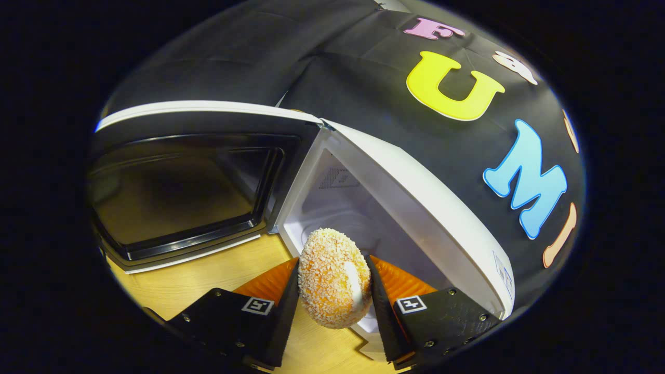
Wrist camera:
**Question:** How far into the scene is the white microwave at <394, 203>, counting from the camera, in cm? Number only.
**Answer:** 12.7

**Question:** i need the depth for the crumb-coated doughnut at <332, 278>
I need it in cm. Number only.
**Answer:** 10.0

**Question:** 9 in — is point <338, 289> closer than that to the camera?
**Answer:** Yes

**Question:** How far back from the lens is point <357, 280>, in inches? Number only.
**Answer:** 3.9

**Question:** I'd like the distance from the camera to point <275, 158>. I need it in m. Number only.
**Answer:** 0.180

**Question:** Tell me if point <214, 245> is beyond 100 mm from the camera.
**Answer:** Yes

